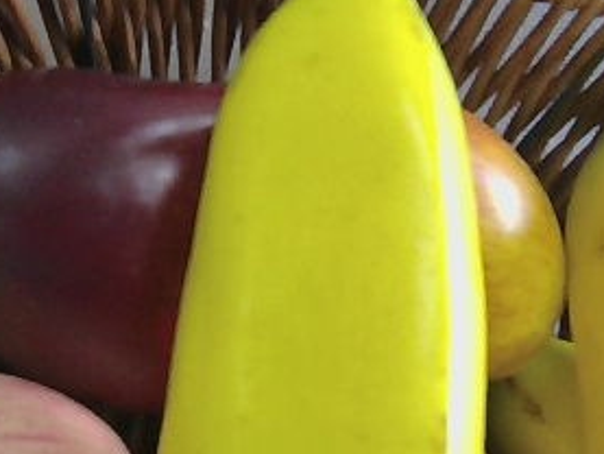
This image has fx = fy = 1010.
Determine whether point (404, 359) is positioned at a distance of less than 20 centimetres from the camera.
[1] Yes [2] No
[1] Yes

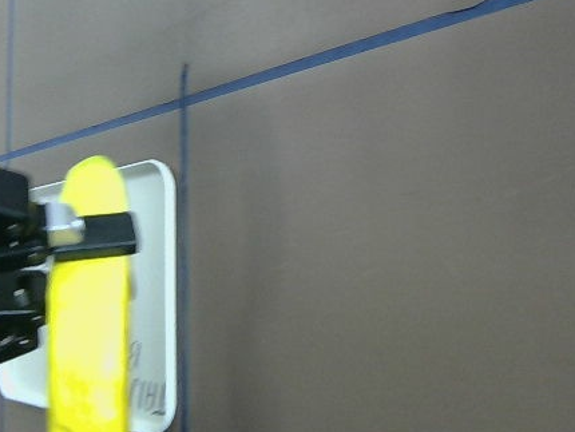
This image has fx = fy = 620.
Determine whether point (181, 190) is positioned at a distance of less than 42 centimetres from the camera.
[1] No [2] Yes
[1] No

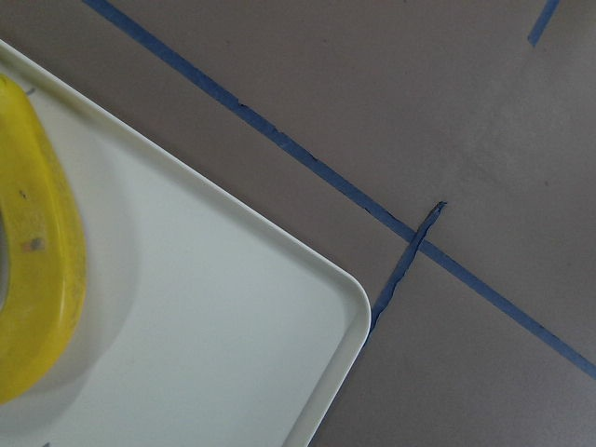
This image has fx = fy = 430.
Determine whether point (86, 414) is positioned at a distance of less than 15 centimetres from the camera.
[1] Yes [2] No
[2] No

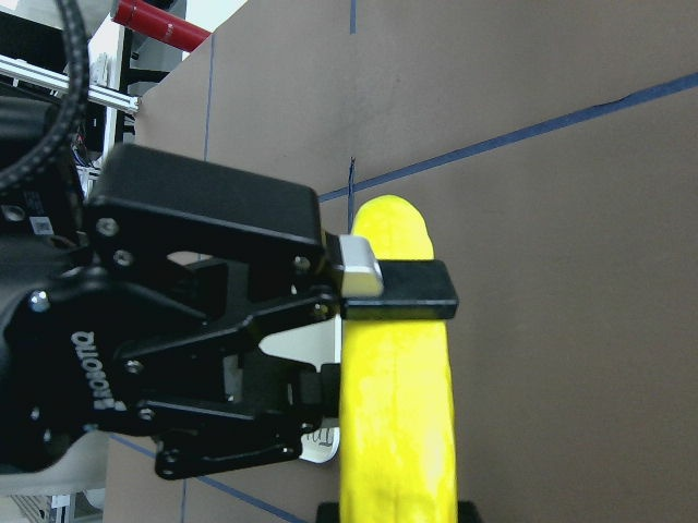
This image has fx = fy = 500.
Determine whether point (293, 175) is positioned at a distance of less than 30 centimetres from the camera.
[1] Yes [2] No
[2] No

